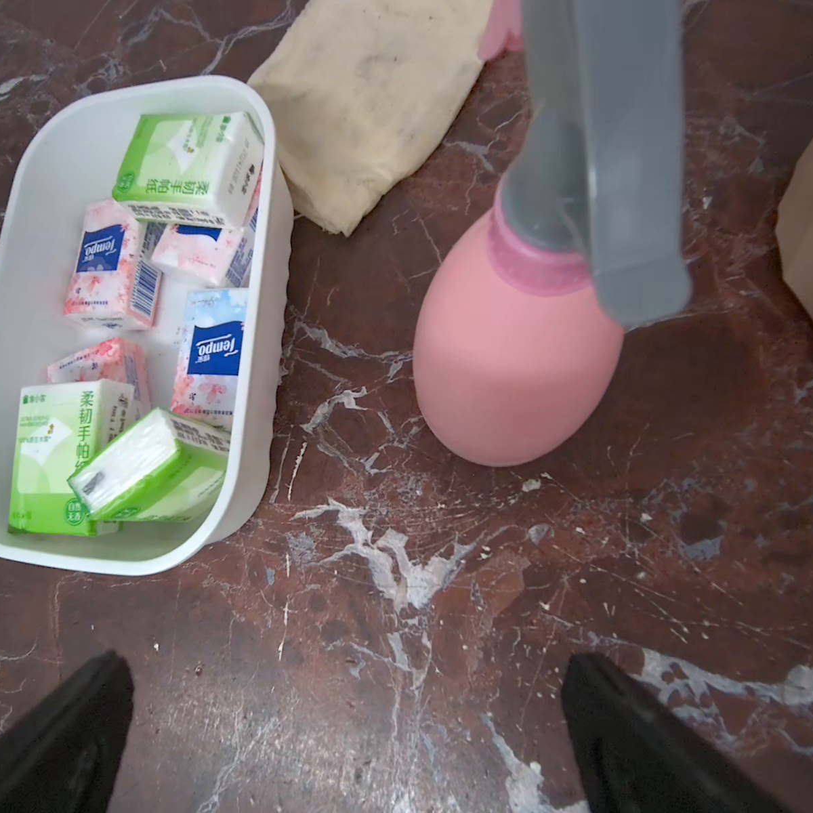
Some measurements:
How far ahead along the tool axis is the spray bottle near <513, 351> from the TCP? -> 6.7 centimetres.
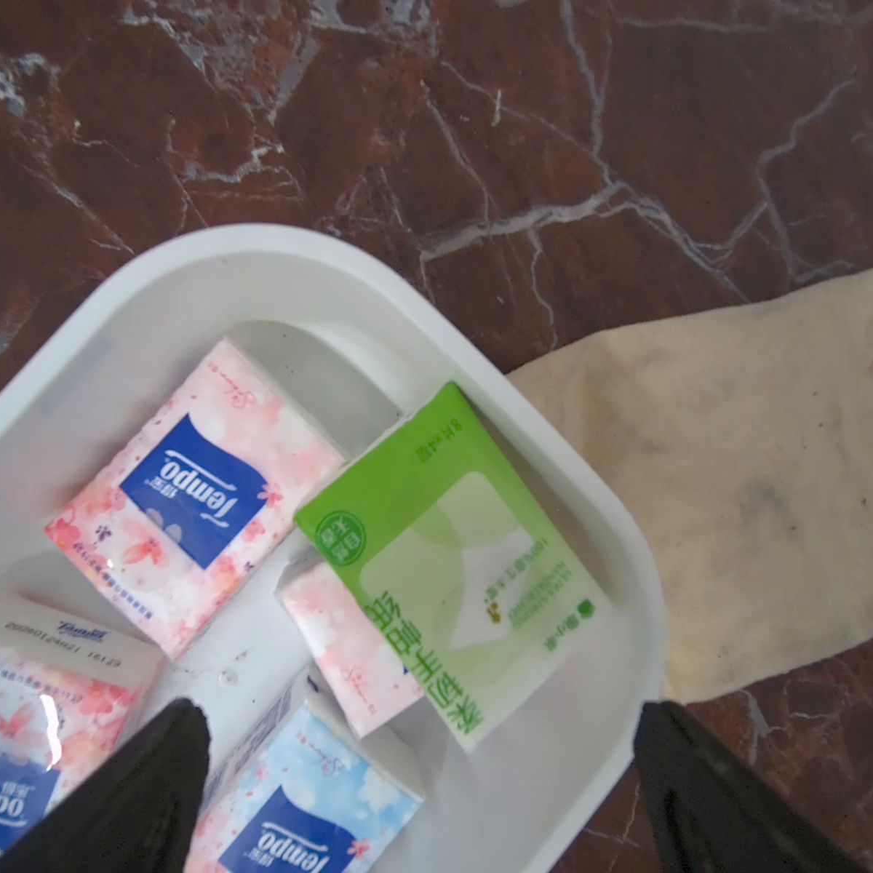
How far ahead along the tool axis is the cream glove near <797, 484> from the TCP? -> 10.6 centimetres.
